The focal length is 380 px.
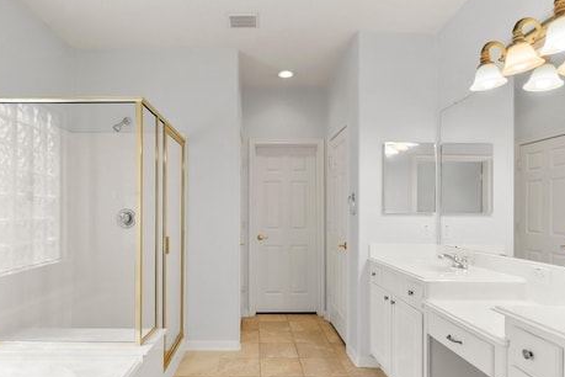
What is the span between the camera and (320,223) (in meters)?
4.44

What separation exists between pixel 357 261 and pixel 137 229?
1724mm

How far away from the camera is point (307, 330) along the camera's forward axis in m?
3.84

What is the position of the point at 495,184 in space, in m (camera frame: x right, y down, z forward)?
(1.27, -0.02, 2.37)

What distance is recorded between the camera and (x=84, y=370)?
1648mm

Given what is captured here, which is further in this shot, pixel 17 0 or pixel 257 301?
pixel 257 301

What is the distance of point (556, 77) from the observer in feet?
6.16

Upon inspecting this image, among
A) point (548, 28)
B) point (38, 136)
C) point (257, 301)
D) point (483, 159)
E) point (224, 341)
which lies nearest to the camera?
point (548, 28)

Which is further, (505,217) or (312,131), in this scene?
(312,131)

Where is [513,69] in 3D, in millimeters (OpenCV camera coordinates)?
(1175, -600, 2066)

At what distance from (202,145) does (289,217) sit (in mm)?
1619

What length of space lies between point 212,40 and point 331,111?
153cm

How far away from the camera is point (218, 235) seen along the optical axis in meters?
3.28

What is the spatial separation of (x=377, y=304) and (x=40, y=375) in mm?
2136

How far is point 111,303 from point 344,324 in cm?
219

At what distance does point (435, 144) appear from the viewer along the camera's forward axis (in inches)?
122

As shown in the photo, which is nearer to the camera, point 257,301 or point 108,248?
point 108,248

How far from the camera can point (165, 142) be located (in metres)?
2.67

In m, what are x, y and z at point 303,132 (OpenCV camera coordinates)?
(0.23, -0.64, 4.46)

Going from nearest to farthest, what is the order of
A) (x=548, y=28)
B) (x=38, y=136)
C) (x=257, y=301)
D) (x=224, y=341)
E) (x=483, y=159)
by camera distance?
1. (x=548, y=28)
2. (x=38, y=136)
3. (x=483, y=159)
4. (x=224, y=341)
5. (x=257, y=301)

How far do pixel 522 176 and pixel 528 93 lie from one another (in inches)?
16.9

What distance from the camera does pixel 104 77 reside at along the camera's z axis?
10.8 ft

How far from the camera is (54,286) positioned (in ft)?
7.02
